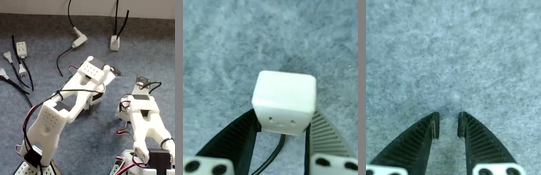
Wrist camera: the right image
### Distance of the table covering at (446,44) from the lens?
10.0 centimetres

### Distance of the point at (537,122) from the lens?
12.2 centimetres

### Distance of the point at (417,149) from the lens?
8.7 centimetres

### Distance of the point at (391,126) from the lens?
12.5 centimetres

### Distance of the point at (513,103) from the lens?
11.7 centimetres

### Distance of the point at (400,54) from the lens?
10.4 centimetres

